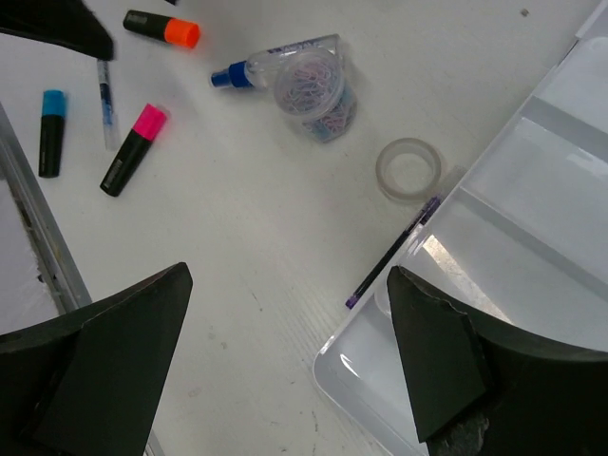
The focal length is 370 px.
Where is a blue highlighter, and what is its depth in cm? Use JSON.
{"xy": [53, 99], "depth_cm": 43.7}
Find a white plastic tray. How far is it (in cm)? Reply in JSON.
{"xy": [514, 244], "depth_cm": 27.1}
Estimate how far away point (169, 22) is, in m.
0.40
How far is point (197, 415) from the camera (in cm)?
33.3
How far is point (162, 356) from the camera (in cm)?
12.4
